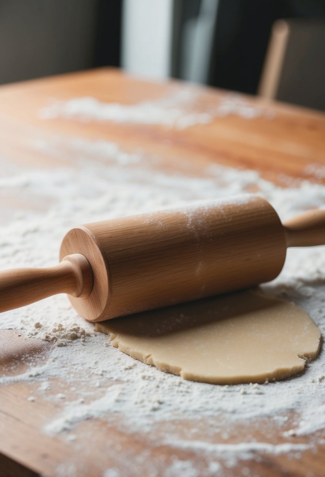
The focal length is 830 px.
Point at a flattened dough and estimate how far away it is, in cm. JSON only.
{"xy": [219, 339], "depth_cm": 70.6}
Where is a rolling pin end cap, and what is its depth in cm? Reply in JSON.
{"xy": [81, 275], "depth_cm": 69.9}
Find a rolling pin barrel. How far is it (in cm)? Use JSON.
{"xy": [176, 254], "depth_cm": 71.7}
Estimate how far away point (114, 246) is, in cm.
69.5
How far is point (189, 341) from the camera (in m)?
0.700
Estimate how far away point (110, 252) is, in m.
0.690
